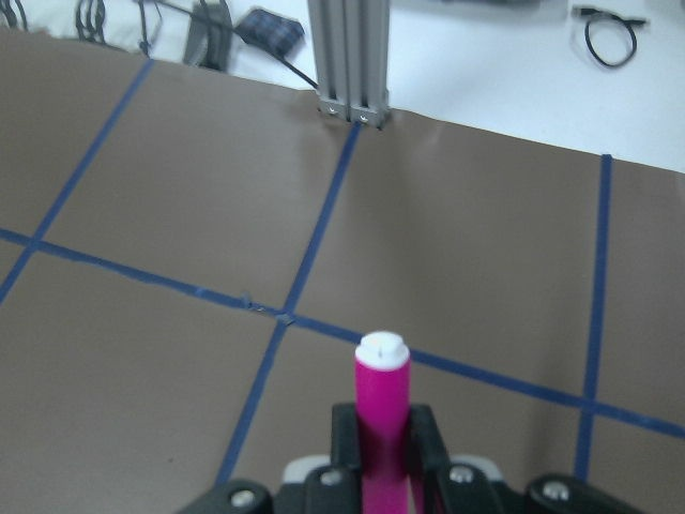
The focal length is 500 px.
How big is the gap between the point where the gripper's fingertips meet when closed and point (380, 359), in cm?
3.8

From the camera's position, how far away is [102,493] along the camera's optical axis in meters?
0.36

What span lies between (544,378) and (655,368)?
87 mm

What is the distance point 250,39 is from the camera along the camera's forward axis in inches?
25.05

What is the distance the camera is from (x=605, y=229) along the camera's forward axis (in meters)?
0.44

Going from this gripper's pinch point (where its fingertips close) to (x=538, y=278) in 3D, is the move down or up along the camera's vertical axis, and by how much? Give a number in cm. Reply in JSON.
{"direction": "up", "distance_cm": 3.9}

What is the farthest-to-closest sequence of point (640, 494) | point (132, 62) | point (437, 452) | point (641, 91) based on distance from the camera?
point (641, 91), point (132, 62), point (640, 494), point (437, 452)

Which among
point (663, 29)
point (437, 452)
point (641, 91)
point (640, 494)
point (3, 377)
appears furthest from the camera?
point (663, 29)

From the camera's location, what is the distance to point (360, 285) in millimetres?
424

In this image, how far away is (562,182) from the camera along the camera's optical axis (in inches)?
18.16

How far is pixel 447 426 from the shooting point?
0.37 metres

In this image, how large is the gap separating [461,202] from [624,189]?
0.15 m

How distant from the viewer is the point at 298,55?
630mm

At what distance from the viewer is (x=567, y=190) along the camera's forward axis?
0.46 metres

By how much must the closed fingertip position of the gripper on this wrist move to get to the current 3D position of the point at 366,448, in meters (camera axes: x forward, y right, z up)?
(-0.016, -0.005, 0.002)

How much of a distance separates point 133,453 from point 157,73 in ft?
1.27

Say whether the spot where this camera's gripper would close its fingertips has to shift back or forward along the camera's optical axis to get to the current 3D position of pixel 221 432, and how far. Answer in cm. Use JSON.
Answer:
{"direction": "forward", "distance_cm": 21.6}

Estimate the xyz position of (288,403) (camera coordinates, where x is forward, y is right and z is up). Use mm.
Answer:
(383, -43, -112)

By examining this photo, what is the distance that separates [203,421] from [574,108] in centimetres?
52.7

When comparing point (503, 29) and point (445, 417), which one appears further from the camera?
point (503, 29)

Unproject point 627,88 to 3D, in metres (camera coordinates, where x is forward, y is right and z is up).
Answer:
(0.598, 0.341, 0.204)

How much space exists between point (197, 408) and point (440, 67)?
1.593 ft

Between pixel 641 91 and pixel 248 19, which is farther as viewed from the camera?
pixel 248 19

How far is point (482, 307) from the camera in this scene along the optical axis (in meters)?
0.41

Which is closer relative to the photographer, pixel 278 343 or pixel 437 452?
pixel 437 452

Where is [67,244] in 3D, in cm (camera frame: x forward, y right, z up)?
(45.2, -25.2, 1.1)

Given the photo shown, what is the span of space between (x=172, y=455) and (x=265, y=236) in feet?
0.63
